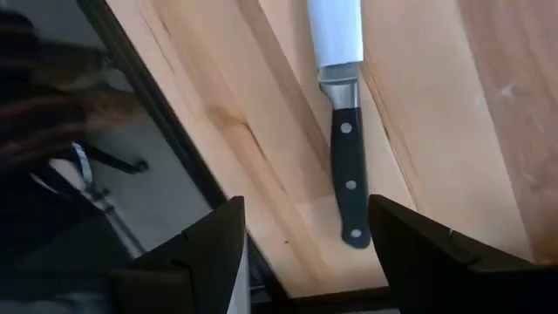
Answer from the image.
**Question:** Could you check if the knife near <346, 147> is closer to the camera than 20 inches?
(A) No (B) Yes
**Answer:** B

**Question:** How much distance separates the camera from point <51, 32>?
(A) 11.5 inches (B) 8.2 inches (C) 4.1 inches (D) 5.8 inches
**Answer:** B

**Question:** Distance of point <114, 25> from the lens?
(A) 7.6 inches (B) 4.8 inches (C) 3.0 inches
**Answer:** A

**Question:** how far apart point <37, 42> and the knife near <346, 147>
(A) 9.7 inches (B) 17.4 inches (C) 31.4 inches (D) 56.6 inches
**Answer:** A

**Question:** Point <37, 42> — depth?
(A) 15.5 inches (B) 8.5 inches
**Answer:** B

**Question:** Depth estimate for point <403, 92>, please.
(A) 3.4 inches (B) 6.1 inches
**Answer:** B

**Question:** Of point <478, 17> and point <538, 199>, which has the smaller depth?
(A) point <538, 199> (B) point <478, 17>
**Answer:** B

**Question:** What distance is point <502, 193> from the camera at?
(A) 4.0 inches (B) 6.4 inches (C) 2.5 inches (D) 1.6 inches
**Answer:** B

